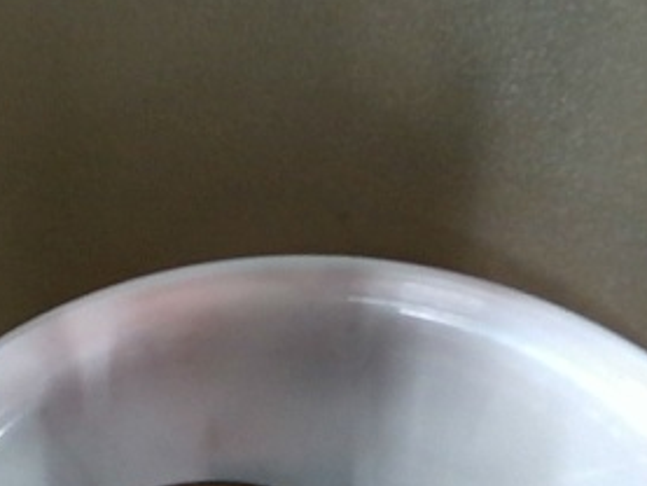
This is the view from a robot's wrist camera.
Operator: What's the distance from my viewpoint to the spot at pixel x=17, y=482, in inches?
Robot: Estimated at 5.6 in.
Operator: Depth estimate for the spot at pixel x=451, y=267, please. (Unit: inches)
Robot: It's about 5.8 in away.
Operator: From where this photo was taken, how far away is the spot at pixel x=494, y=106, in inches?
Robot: That's 5.6 in.
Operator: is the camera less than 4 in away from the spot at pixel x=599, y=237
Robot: no
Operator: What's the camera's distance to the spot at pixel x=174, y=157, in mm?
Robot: Roughly 144 mm.
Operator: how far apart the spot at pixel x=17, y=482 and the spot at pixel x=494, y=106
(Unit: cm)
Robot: Close to 9.7 cm.
